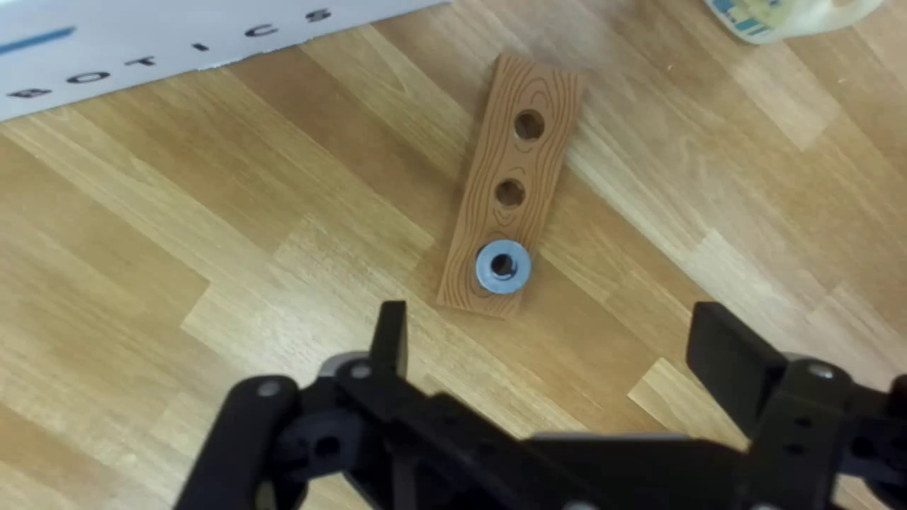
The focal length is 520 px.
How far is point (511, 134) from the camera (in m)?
0.23
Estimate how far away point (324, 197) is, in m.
0.23
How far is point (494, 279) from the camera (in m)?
0.24
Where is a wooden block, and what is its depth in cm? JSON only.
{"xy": [520, 159], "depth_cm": 23.4}
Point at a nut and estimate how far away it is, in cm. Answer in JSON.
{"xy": [487, 270], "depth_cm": 24.1}
